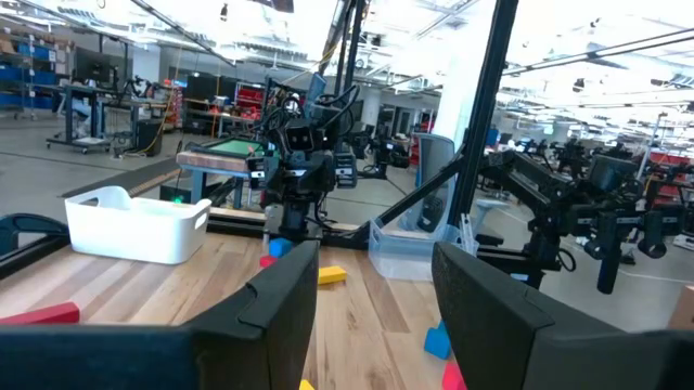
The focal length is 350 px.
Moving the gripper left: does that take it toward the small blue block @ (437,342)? No.
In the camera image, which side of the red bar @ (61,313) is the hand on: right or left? right
